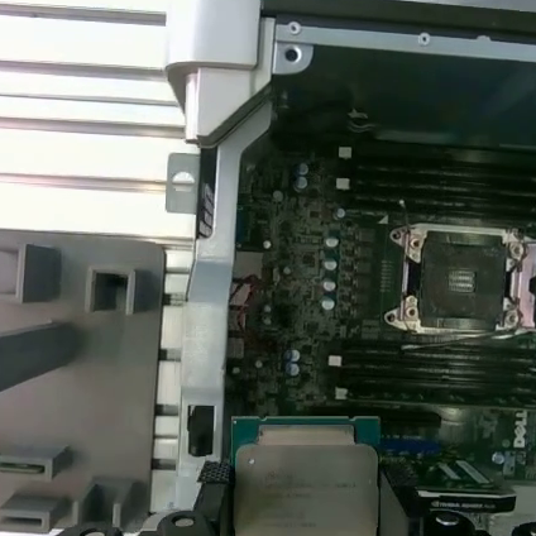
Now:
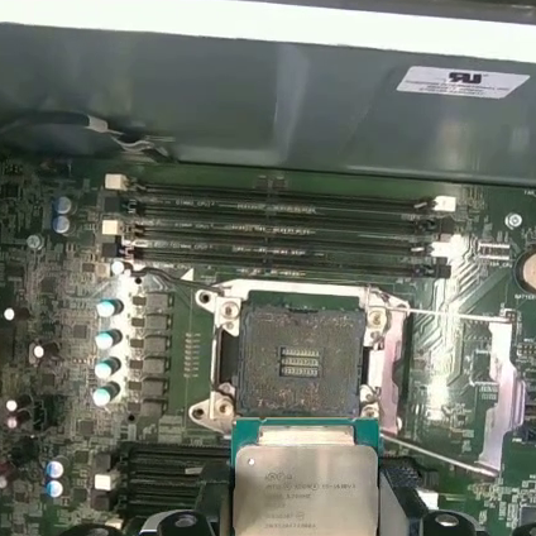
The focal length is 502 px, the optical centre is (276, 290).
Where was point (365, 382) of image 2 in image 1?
[508, 295]
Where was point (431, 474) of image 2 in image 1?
out of view
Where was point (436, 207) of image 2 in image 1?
out of view
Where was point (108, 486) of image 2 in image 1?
[338, 363]
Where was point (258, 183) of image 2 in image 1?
[434, 156]
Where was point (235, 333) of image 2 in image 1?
[418, 260]
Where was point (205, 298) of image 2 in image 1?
[396, 236]
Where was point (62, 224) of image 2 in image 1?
[301, 182]
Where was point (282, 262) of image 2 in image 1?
[449, 211]
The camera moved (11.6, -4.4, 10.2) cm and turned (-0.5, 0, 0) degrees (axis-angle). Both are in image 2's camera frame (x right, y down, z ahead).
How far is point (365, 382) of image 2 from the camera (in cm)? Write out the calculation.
Same point in image 1: (508, 295)
Lens distortion: small
Without the rotation = (508, 295) rotated by (0.5, 0, 0) degrees = (508, 291)
Parallax in x = 508 - 365 = 143 px
Pixels from centre = 508 - 276 = 232 px
Depth = (focal length * move right - pixels from centre * move ahead) / parallax = (502 * 11.6 - 232 * 10.2) / 143 = (5823.2 - 2366.4) / 143 = 3456.8 / 143 = 24.2 cm
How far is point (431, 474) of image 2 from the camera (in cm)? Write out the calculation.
Same point in image 1: out of view, so can't triangulate
Estimated depth ≈ 22.8 cm
